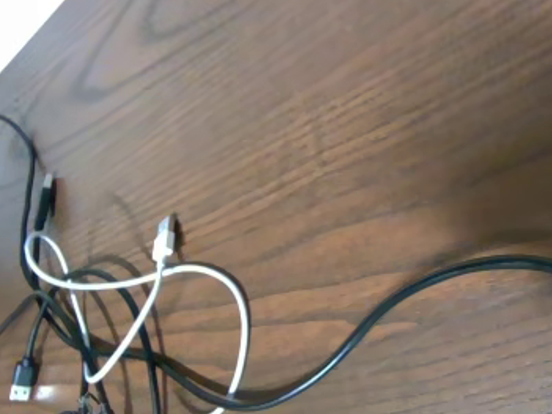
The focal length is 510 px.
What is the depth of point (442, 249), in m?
0.198
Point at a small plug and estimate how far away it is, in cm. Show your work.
Location: (27, 369)
Opposite edges: (20, 400), (29, 356)
Span in pixels = √((29 - 20)² + (400 - 356)²) = 45 px
Real span ≈ 3.5 cm
Distance = focal length × real span / span in pixels = 510 × 3.5 / 45 = 39.7 cm
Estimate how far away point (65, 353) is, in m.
0.358
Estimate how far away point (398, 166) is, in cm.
21.5
